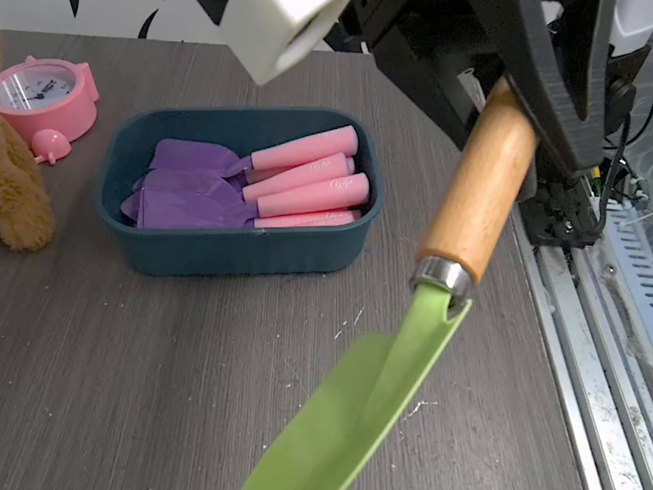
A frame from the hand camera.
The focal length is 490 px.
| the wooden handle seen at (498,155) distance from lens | 6.1 inches |
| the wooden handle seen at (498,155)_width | 0.8 inches |
